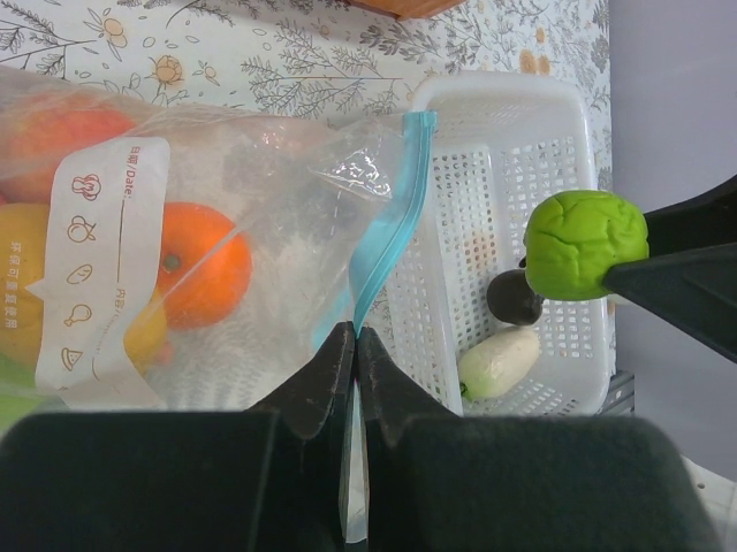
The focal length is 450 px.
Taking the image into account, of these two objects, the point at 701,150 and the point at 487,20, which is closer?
the point at 487,20

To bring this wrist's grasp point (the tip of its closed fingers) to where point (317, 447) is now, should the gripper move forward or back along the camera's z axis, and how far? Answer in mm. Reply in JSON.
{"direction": "back", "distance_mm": 105}

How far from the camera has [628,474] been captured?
0.031 m

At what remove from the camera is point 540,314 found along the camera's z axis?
49.5 cm

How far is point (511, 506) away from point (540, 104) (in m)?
0.474

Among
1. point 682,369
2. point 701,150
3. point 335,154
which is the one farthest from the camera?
point 682,369

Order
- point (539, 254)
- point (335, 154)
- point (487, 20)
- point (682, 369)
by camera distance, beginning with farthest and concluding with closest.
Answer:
point (682, 369) > point (487, 20) > point (335, 154) > point (539, 254)

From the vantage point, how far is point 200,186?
32.3 centimetres

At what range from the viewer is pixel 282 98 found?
36.2cm

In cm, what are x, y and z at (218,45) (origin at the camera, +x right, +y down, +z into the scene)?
(-10.4, -17.2, 32.8)

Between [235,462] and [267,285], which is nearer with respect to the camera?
[235,462]

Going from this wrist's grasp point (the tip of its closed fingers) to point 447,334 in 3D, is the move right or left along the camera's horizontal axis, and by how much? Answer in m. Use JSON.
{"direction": "right", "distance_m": 0.067}

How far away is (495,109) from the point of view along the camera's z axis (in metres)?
0.409

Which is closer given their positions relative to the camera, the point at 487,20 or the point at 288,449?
the point at 288,449

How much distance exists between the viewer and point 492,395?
1.528 ft

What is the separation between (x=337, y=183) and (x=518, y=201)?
24.5 cm

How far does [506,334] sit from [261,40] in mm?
374

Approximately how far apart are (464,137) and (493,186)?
0.086m

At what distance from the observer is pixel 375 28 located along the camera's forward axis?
1.378ft

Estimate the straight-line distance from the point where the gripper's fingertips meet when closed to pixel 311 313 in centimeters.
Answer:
23.7

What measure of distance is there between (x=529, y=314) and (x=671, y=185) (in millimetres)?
442

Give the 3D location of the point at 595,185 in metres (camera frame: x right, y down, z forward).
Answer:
(0.250, -0.100, 0.474)

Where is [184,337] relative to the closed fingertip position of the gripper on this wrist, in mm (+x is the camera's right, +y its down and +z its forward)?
(-122, 23, 169)

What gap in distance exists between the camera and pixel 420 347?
0.372m

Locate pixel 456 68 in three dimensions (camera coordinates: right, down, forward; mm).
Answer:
(106, -232, 492)

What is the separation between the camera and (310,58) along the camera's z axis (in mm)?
376

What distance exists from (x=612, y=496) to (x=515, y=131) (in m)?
0.516
